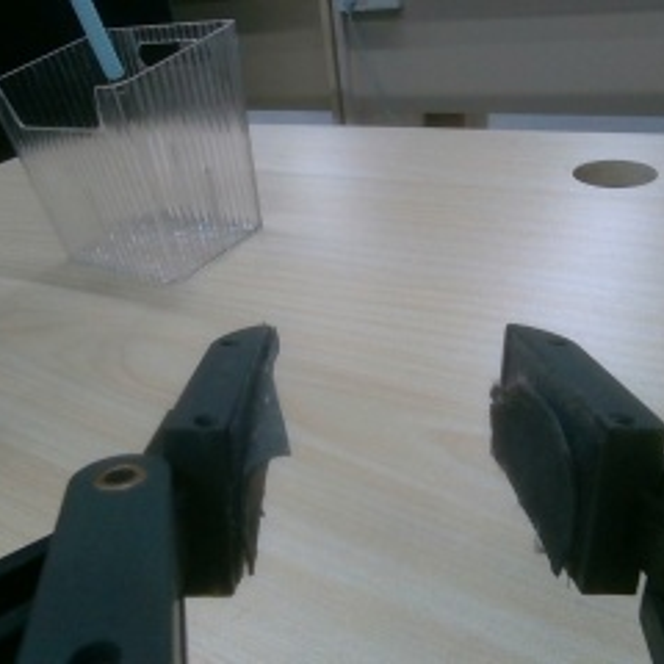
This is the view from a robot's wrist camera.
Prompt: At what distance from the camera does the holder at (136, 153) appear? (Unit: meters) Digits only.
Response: 0.280

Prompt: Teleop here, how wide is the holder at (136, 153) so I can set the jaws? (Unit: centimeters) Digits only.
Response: 12.9

